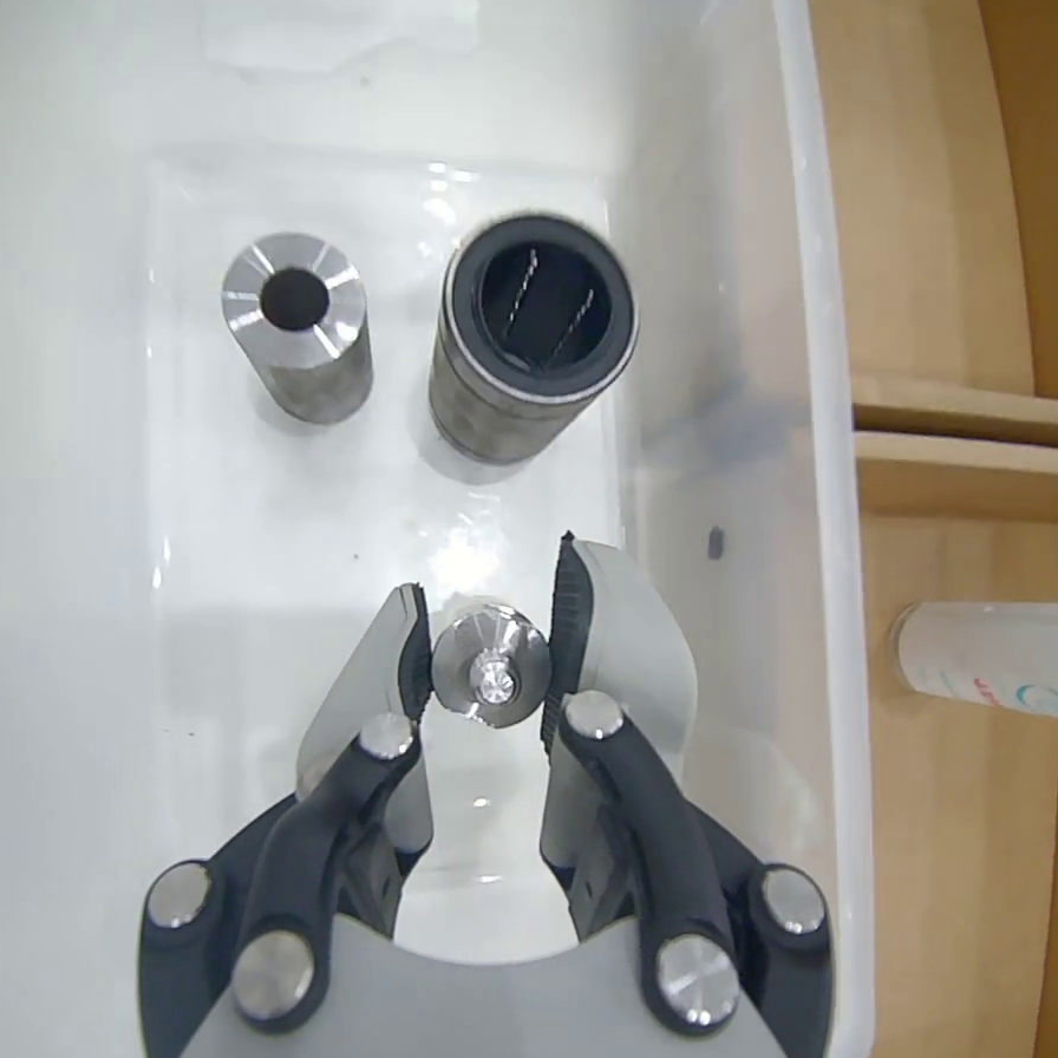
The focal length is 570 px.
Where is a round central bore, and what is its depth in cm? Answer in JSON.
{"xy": [294, 305], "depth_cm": 15.5}
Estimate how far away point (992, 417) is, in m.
0.168
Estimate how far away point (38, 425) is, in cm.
14.1
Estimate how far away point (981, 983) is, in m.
0.245
